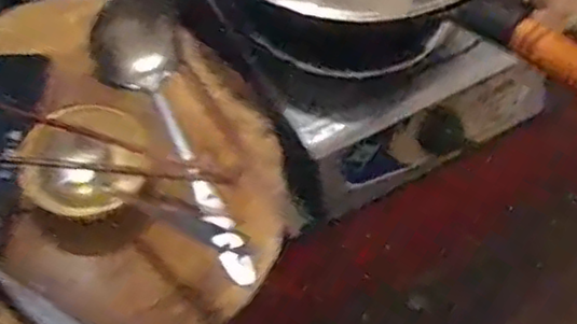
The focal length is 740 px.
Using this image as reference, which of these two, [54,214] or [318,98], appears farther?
[318,98]

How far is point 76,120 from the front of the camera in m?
0.685

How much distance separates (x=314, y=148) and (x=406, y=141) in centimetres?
9.8

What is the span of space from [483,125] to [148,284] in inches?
15.71

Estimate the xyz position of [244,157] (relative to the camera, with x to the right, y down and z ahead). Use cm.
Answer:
(-4.4, -0.4, 73.6)

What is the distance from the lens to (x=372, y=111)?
2.473ft

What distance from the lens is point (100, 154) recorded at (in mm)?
682

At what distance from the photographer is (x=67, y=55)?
2.495 ft

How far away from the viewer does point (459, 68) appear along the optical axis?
782 mm

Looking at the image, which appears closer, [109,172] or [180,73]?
[109,172]

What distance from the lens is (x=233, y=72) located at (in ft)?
2.516

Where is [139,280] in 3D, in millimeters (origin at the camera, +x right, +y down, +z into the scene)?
(-135, 107, 669)

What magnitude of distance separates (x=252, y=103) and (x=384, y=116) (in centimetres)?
13.4

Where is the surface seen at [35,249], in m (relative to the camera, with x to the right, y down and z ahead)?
(-0.227, 0.078, 0.661)

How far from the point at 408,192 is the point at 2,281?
1.360ft

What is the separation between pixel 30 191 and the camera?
663 mm

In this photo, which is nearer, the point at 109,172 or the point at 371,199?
the point at 109,172

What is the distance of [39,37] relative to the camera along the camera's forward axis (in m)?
0.768

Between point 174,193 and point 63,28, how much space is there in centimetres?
23.2

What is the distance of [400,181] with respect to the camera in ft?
2.560

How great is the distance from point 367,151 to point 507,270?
0.249 m
